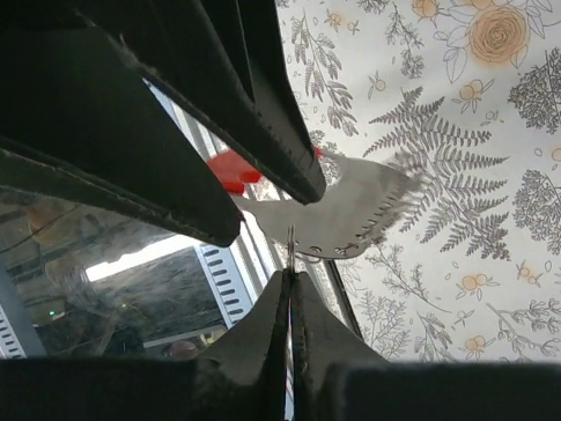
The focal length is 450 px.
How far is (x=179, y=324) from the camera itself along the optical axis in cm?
50.5

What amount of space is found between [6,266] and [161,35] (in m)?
0.631

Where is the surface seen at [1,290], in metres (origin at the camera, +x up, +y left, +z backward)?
(-0.107, 0.371, -0.607)

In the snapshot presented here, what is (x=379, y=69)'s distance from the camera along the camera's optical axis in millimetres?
362

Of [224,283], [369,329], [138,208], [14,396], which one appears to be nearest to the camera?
[14,396]

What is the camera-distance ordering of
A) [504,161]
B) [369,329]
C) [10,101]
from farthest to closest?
[369,329] → [504,161] → [10,101]

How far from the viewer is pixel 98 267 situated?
53.0cm

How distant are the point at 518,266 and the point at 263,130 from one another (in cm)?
33.6

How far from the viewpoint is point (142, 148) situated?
0.107m

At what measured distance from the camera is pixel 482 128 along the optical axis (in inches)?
13.51

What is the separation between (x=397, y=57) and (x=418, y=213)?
0.417 feet

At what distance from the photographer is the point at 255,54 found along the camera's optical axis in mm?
104

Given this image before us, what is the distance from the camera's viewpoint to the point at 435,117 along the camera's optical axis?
354 millimetres

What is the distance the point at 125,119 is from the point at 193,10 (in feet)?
0.154

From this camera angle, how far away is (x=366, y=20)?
35.7 centimetres

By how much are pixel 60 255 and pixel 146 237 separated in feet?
0.441

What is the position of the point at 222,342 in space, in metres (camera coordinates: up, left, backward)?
(-0.025, 0.011, -0.086)

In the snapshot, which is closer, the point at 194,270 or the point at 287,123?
the point at 287,123

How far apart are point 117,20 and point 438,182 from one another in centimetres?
33.7

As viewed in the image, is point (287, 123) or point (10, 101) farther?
point (287, 123)

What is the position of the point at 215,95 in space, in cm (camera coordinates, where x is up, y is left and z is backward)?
(2.0, 1.1, -8.0)

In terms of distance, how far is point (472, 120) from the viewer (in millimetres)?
345

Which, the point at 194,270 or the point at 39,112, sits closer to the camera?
the point at 39,112
